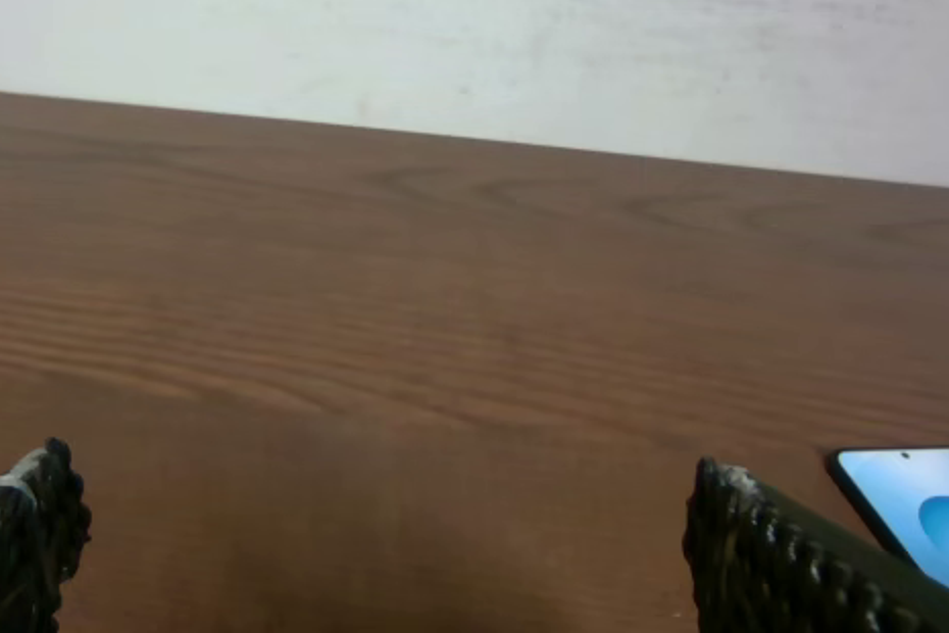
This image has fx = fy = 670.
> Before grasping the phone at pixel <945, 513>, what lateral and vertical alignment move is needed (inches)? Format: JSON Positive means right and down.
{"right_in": 9.5, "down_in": 5.9}
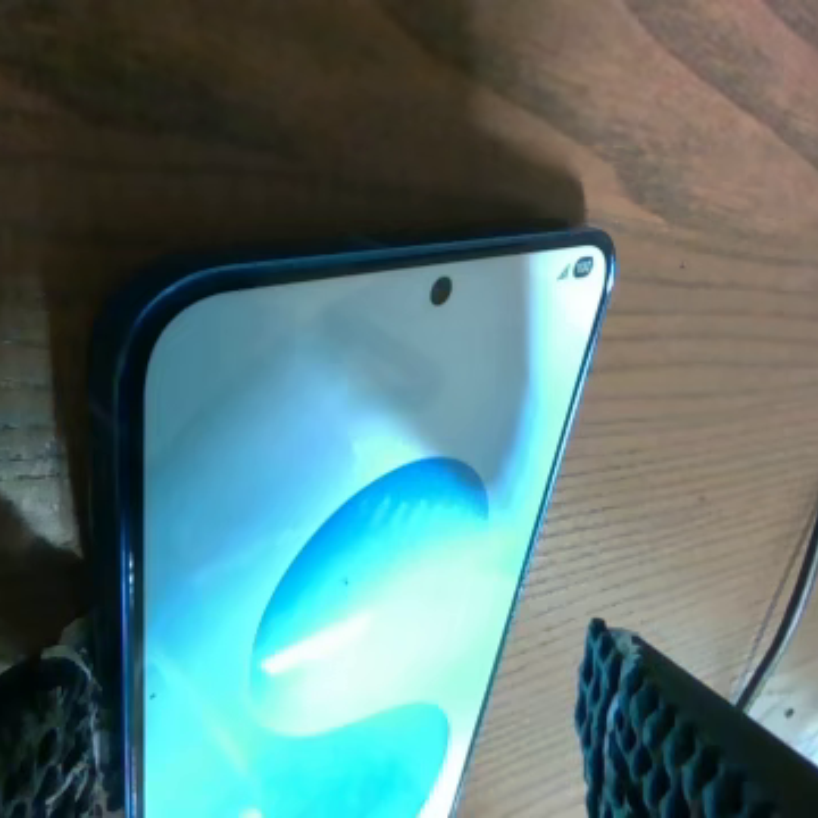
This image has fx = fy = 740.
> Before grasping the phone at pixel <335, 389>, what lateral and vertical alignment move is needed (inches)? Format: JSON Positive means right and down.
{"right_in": -0.1, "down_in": -1.4}
